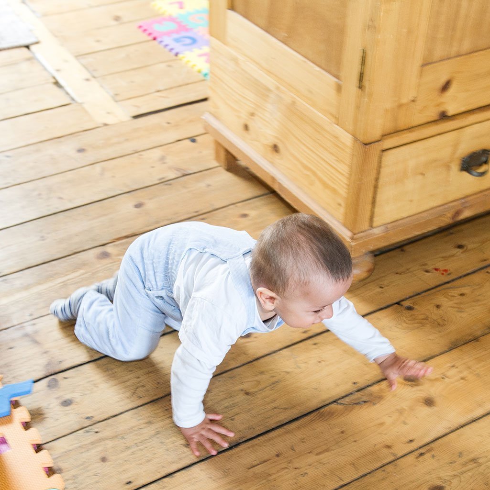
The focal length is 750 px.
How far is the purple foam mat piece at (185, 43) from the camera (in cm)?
260.5
